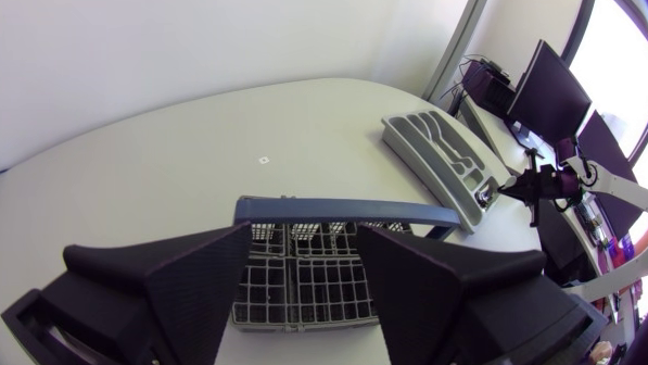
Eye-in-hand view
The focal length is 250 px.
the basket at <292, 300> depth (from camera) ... 8.5 inches
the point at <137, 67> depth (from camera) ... 15.3 inches
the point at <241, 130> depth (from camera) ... 20.2 inches
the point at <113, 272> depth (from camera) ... 1.4 inches
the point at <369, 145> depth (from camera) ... 23.7 inches
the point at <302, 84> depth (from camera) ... 28.0 inches
